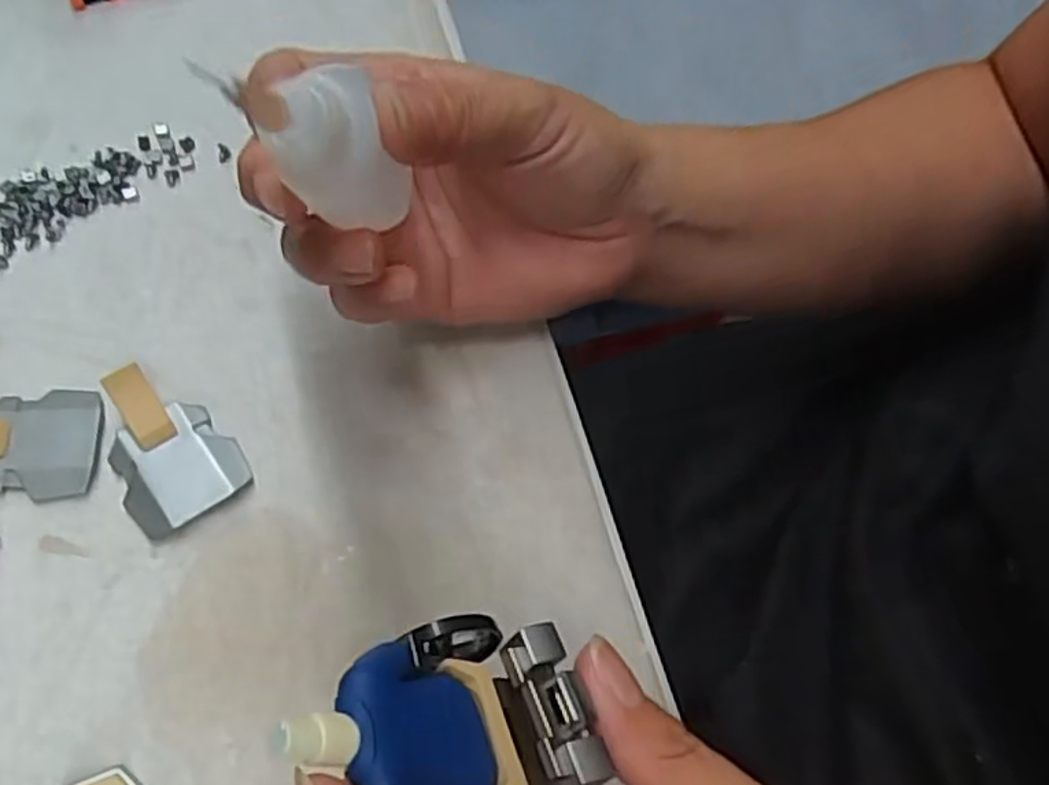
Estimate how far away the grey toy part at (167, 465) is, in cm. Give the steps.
Edges: (118, 370), (205, 517)
Physical size ≈ 4.9 cm
Size in pixels = √((205 - 118)² + (517 - 370)²) = 171 px
Focal length ≈ 860 px
Depth = focal length × physical size / size in pixels = 860 × 4.9 / 171 = 24.6 cm
